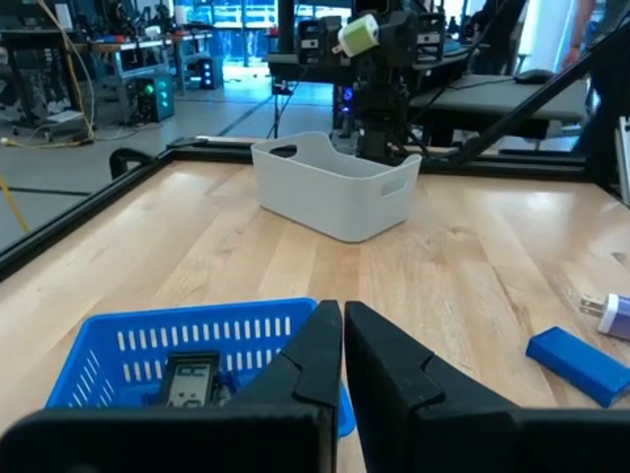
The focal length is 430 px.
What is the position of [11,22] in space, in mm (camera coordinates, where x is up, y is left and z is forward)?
(1825, 2601, 3524)

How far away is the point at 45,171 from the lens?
3.225m

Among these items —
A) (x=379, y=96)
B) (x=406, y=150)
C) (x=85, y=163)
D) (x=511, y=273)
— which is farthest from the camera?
(x=85, y=163)

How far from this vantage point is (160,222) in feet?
1.788

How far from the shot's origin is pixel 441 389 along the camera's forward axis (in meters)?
0.063

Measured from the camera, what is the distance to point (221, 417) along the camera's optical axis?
0.035 m

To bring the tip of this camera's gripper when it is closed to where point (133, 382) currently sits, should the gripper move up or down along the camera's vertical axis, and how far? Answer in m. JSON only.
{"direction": "down", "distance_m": 0.084}

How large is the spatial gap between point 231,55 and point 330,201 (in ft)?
16.345

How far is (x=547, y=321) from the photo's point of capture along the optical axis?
38.2 cm

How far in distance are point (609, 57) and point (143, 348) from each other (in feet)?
2.460

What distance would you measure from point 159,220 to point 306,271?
0.745 ft

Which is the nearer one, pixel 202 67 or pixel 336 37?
pixel 336 37

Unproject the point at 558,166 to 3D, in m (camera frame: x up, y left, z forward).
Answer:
(0.119, -0.411, 0.730)

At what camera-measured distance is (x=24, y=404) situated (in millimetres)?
283

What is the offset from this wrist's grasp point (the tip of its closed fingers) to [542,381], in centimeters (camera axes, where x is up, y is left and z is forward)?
(-8.7, -16.2, 20.7)

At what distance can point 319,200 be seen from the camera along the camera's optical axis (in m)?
0.498

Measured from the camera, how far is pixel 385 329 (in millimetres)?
87

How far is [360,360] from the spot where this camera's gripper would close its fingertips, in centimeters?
2.4

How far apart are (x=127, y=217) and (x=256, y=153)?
192 mm

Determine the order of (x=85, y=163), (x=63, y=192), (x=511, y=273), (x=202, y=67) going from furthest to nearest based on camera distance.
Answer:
(x=202, y=67), (x=85, y=163), (x=63, y=192), (x=511, y=273)

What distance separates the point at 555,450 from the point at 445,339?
339 mm

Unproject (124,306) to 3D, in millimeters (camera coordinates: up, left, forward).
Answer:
(-65, 176, 383)

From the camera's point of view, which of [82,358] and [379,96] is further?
[379,96]

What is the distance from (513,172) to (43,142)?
422.0 centimetres

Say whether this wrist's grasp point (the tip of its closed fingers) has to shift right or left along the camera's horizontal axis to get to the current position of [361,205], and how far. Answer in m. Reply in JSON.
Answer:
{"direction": "right", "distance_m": 0.045}

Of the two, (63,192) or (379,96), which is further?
(63,192)

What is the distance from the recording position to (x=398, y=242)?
1.675 feet
